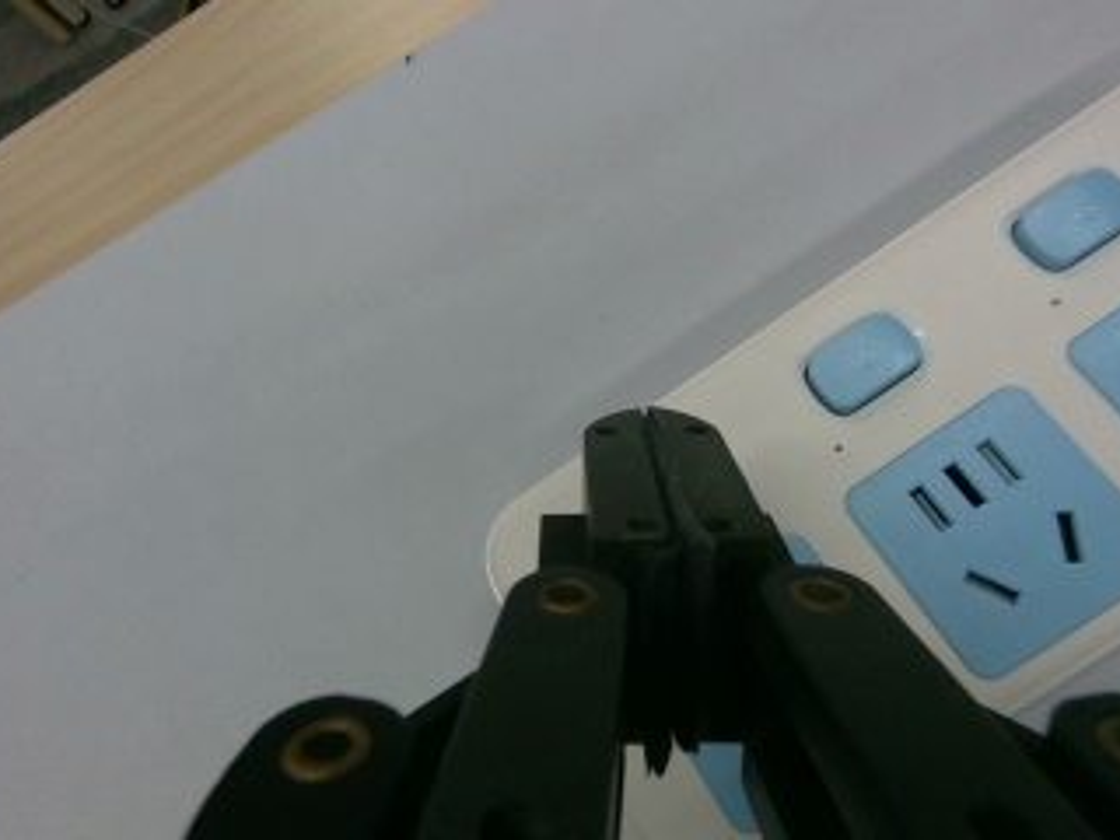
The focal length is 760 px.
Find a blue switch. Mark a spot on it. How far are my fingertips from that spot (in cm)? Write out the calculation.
Where the fingertips would meet: pixel (649, 471), depth ~ 11.4 cm
Blue switch: pixel (1083, 215), depth ~ 12.3 cm
Ahead = object depth - fingertip depth = 12.3 - 11.4 = 0.9 cm
Right of the fingertips ~ 7.1 cm
Down from the fingertips ~ -4.1 cm
Distance = sqrt(ahead**2 + right**2 + down**2) = sqrt(0.9**2 + 7.1**2 + (-4.1)**2) = 8.2 cm
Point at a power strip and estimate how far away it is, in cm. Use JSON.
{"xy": [1020, 421], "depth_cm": 11.8}
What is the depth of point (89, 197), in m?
0.262
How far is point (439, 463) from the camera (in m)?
0.175
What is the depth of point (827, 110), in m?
0.177
